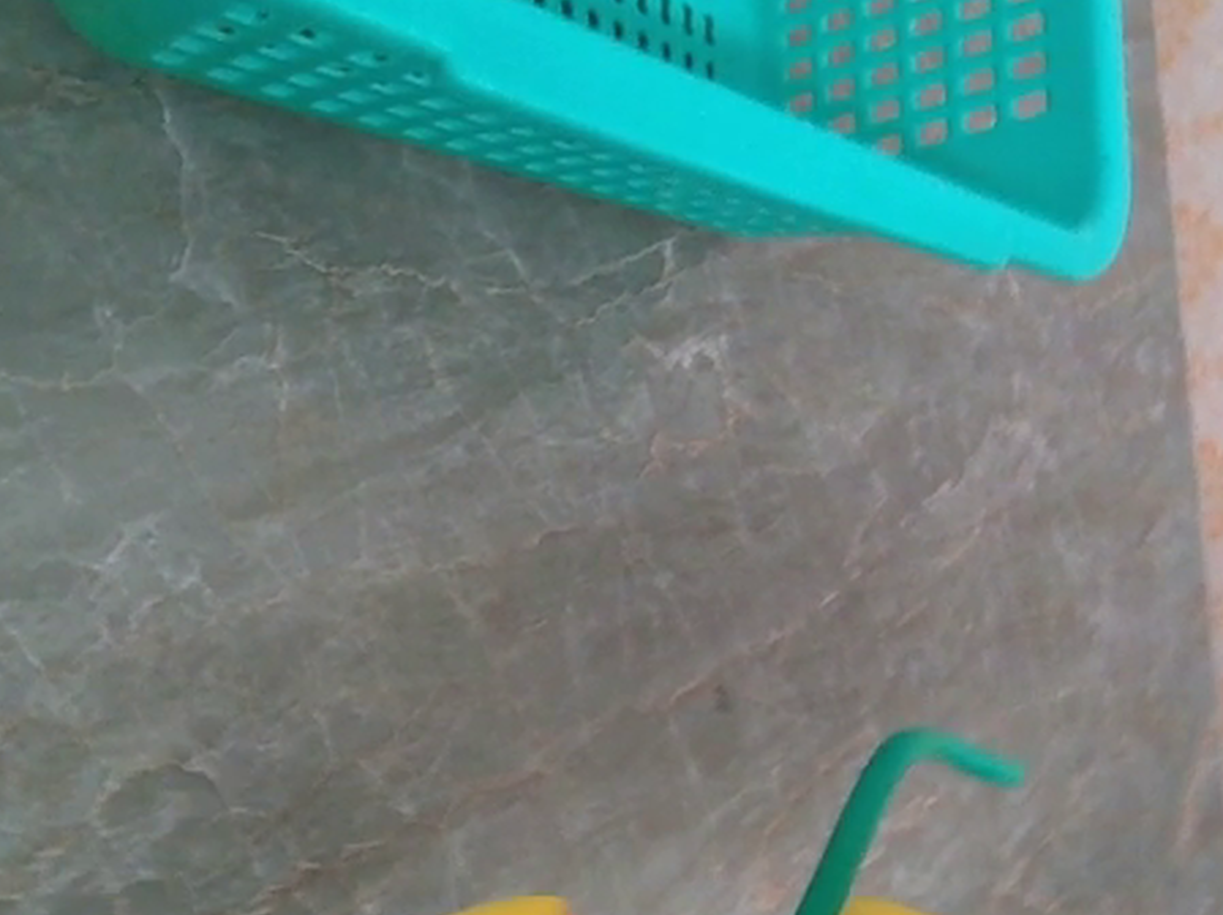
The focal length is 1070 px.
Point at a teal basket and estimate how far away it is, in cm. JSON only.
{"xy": [780, 63], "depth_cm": 32.7}
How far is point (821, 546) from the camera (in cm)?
34.8
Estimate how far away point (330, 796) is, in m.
0.234
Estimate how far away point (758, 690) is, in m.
0.324
